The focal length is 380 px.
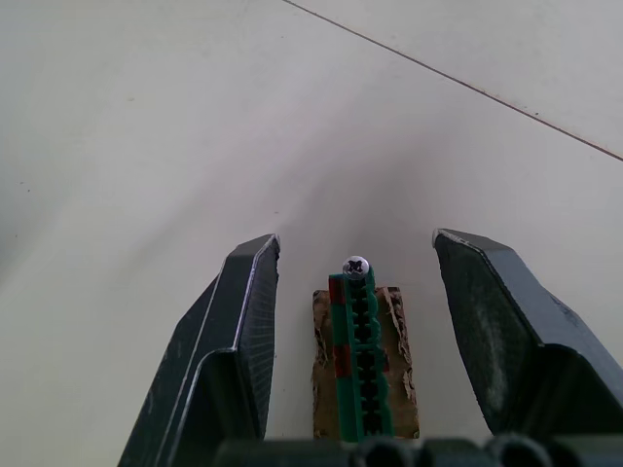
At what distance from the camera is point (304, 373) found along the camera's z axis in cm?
11.1

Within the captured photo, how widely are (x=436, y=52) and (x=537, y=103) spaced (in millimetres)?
47

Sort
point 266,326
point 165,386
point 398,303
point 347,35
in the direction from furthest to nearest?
point 347,35
point 398,303
point 266,326
point 165,386

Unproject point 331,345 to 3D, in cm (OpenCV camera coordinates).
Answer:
(0.5, 3.1, 10.0)

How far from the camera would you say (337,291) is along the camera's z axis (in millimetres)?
101

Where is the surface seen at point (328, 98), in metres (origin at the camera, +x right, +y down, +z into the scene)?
(0.007, -0.053, 0.155)

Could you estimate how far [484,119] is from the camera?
0.146 metres

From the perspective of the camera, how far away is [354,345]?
9.2cm

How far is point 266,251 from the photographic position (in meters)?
0.083

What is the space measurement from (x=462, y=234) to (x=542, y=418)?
4.1cm

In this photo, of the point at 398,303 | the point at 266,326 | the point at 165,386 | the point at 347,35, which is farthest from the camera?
the point at 347,35

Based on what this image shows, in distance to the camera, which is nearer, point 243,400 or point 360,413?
point 243,400

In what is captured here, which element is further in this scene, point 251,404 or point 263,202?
point 263,202

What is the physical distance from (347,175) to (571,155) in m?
0.082

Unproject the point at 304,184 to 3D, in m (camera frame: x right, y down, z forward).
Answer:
(-0.003, -0.016, 0.134)

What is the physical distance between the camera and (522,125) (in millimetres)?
143

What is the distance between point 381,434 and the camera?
0.276 ft

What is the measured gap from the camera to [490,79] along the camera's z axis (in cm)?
15.4

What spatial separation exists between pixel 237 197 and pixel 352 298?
0.192 ft

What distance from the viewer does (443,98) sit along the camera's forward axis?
152 millimetres

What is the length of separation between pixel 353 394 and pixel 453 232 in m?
0.045
